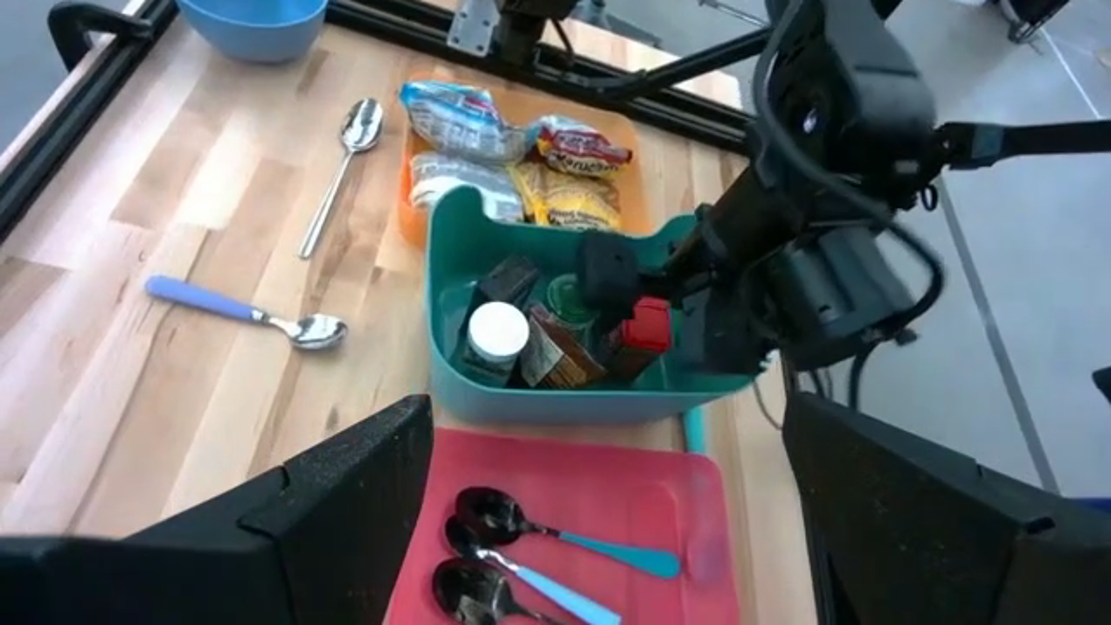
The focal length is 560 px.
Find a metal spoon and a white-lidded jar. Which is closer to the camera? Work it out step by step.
Metal spoon: at (315, 332), depth ≈ 46.7 cm
White-lidded jar: at (495, 323), depth ≈ 41.9 cm
Depths: 41.9 < 46.7
Closer to the camera: white-lidded jar
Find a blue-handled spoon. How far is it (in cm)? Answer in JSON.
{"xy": [492, 513], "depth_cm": 43.6}
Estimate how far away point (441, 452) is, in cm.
46.2
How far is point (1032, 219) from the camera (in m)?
2.868
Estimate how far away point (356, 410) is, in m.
0.462
